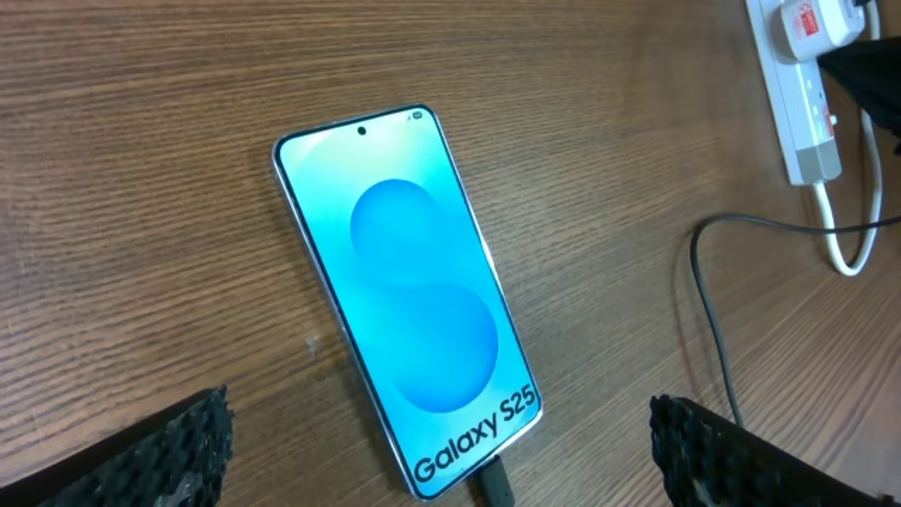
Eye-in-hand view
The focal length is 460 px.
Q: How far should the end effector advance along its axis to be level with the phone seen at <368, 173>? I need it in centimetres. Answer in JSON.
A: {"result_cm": 9.7}
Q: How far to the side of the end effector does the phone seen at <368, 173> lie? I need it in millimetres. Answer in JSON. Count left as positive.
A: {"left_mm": 31}
